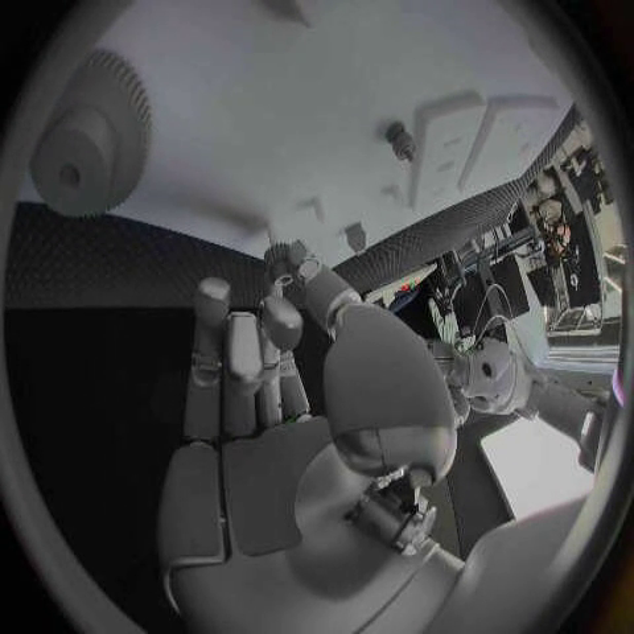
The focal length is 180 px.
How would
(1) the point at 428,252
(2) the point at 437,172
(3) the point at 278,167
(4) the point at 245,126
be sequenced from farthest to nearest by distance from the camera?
(1) the point at 428,252 > (2) the point at 437,172 > (3) the point at 278,167 > (4) the point at 245,126

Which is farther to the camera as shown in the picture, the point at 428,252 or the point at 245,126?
the point at 428,252

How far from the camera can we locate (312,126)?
0.228 feet

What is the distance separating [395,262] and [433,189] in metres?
0.261

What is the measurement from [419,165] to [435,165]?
19mm

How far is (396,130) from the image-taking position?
3.03 inches

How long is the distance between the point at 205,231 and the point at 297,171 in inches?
2.82

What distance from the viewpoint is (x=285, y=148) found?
7.7 centimetres

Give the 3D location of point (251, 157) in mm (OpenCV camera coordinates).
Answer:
(-31, -65, 75)

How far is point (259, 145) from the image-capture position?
0.070 m

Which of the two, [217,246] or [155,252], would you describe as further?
[217,246]

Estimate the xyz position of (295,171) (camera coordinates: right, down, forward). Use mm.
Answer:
(-10, -70, 93)

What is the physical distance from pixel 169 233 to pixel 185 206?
26 mm

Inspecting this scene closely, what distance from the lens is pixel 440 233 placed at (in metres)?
0.293

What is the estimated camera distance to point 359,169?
10.6 centimetres

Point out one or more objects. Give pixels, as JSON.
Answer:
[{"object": "gear", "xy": [89, 139]}]

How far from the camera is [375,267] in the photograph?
0.370 metres

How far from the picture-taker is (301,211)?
13.1cm
